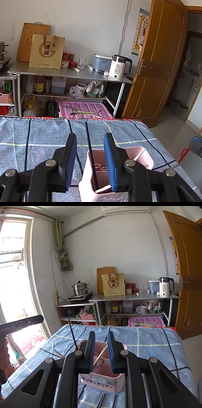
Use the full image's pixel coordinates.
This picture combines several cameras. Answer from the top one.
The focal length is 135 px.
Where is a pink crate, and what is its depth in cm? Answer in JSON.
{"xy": [84, 111], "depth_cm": 142.4}
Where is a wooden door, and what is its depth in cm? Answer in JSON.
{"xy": [157, 57], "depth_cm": 132.1}
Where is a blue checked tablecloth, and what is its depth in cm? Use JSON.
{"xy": [21, 149], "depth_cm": 37.6}
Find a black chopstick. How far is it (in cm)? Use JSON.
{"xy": [91, 155], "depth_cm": 25.5}
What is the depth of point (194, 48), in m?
2.473
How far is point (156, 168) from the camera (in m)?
0.399
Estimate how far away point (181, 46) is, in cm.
140.5
